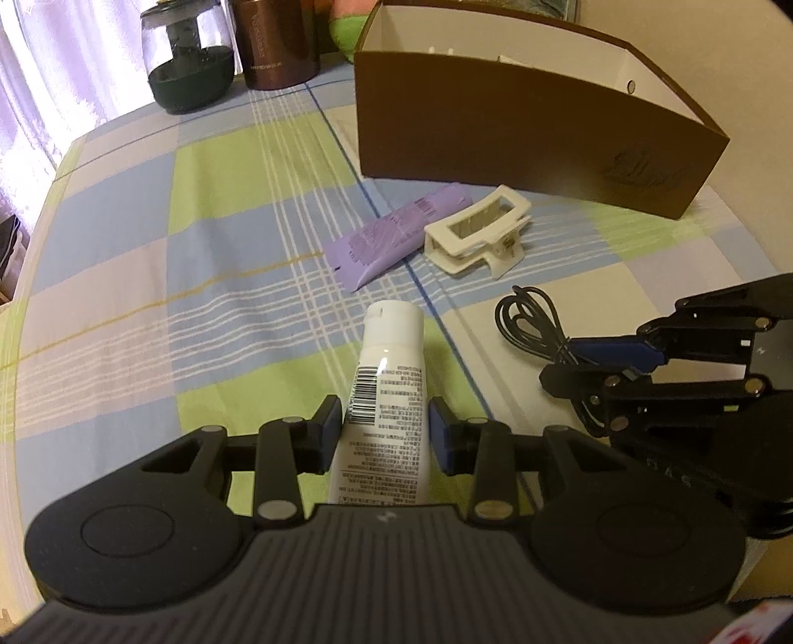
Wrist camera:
By my estimate, the brown box is 8.8 in from the camera.
The physical length of the purple tube at [359, 255] comes to roughly 4.3 in.
Going straight from the brown cylinder at [276, 34] to the purple tube at [359, 255] covers 13.5 in.
The Euclidean distance from the brown box at [466, 92] to the white tube at [381, 459] measures 9.4 in.
